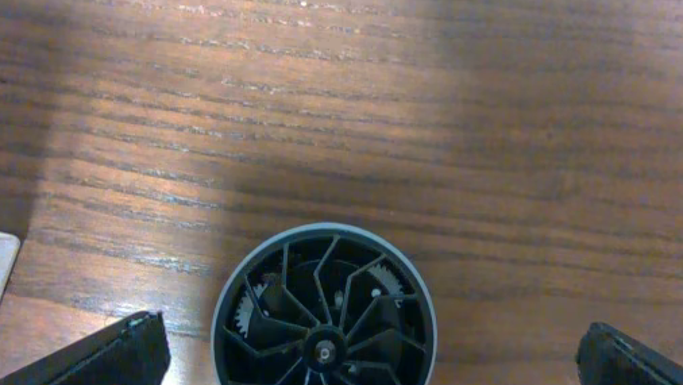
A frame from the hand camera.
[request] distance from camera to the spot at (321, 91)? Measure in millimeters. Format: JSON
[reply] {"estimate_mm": 132}
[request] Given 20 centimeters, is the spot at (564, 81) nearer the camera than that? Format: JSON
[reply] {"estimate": true}
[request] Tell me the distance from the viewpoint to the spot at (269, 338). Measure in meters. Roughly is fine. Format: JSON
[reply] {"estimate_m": 0.10}
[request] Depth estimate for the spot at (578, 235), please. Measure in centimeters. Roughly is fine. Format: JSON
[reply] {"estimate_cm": 13}
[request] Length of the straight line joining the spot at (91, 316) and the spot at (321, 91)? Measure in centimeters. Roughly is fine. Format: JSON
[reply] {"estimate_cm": 9}
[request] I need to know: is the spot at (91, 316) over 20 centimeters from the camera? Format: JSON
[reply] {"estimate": false}
